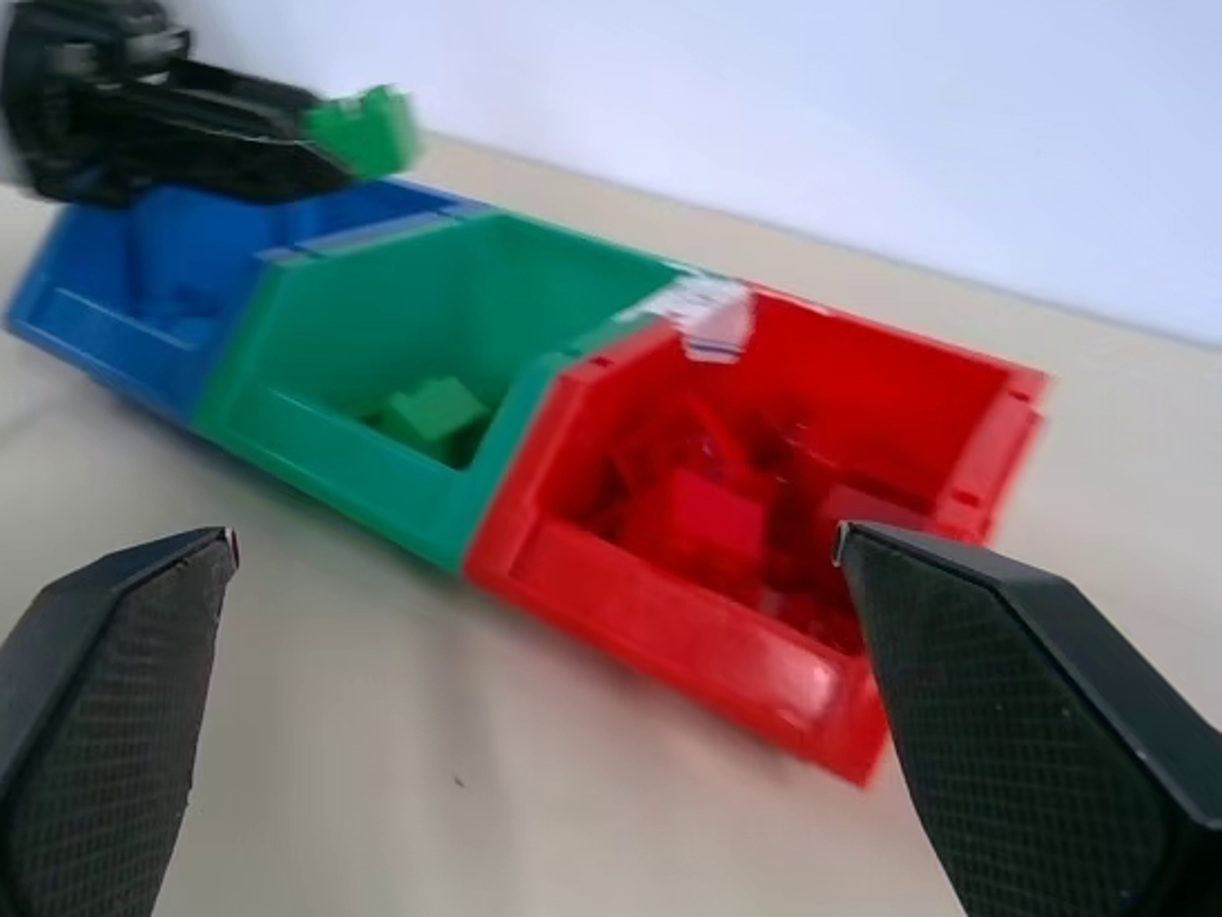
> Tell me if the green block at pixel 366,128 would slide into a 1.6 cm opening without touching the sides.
No.
